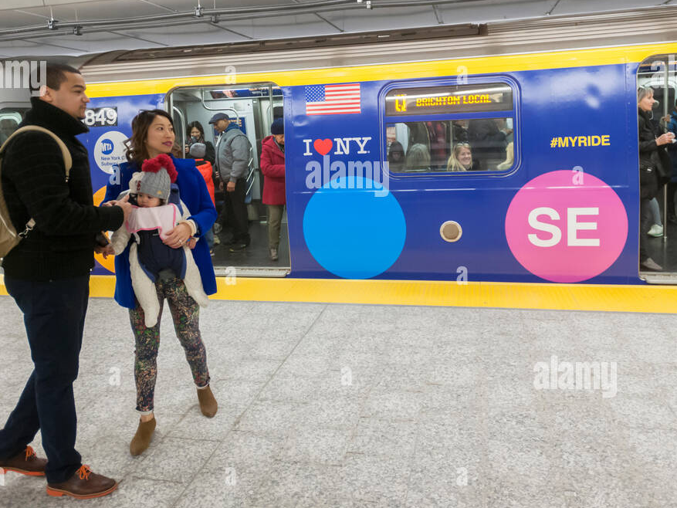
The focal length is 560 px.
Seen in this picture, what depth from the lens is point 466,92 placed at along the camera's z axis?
4.68m

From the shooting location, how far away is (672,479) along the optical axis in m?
2.44

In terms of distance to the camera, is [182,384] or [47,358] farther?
[182,384]

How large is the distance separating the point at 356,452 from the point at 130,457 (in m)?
1.10

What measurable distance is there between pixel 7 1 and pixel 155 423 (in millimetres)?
5453

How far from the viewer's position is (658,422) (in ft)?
9.55

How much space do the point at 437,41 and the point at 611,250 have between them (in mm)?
2282

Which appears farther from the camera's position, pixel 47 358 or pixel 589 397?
pixel 589 397

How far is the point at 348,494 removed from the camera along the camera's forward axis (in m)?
2.45

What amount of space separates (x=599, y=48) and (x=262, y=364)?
361cm

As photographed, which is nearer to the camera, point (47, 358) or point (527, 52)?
point (47, 358)

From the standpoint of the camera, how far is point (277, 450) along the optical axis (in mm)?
2811

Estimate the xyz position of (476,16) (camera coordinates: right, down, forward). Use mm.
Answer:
(1967, -3378, 7648)

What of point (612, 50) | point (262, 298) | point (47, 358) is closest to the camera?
point (47, 358)

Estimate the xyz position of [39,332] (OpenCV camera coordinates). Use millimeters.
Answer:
(-1188, 307, 2265)

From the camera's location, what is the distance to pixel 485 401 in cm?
323

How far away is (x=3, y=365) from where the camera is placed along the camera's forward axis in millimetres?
4026

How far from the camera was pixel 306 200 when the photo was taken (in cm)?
512

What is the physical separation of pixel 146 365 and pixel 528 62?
371 cm

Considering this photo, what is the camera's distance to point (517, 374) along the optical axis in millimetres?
3563

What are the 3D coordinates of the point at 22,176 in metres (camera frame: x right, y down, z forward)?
(-1.21, -0.30, 2.14)

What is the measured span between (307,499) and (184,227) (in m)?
1.34

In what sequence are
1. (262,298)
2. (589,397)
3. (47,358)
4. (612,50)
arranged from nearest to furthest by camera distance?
1. (47,358)
2. (589,397)
3. (612,50)
4. (262,298)
